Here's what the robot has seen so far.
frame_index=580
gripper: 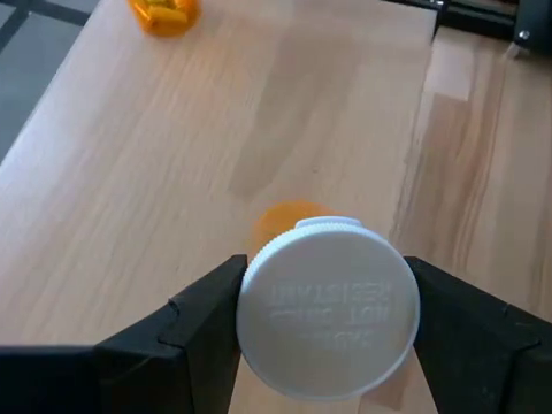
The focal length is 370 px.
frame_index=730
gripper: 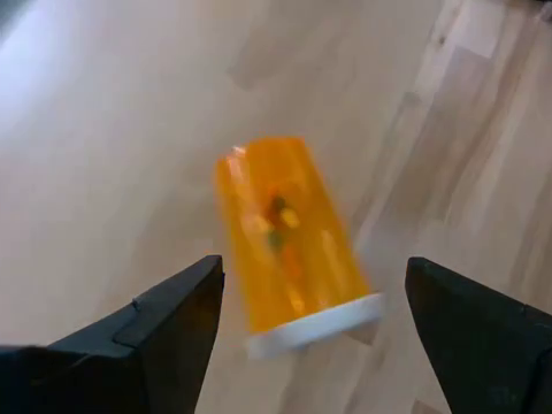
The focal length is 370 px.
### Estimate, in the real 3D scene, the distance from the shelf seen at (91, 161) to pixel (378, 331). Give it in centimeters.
22.9 cm

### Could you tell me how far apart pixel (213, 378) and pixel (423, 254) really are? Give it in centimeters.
19.0 cm

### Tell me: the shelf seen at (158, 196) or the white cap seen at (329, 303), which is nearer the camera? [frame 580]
the white cap

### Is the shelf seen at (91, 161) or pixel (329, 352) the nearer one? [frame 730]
the shelf seen at (91, 161)

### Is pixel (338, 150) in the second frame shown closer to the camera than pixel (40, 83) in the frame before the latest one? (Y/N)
Y

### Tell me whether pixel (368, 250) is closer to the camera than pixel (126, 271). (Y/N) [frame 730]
N

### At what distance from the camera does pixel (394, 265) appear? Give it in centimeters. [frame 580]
8.7 cm

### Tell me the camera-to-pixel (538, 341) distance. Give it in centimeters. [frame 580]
5.7 cm

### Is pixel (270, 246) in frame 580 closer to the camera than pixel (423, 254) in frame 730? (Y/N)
Y

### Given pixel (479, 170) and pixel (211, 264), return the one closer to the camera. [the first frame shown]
pixel (211, 264)

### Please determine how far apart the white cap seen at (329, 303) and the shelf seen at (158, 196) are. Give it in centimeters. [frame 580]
11.8 cm

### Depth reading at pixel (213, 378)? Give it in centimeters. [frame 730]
28.0 cm

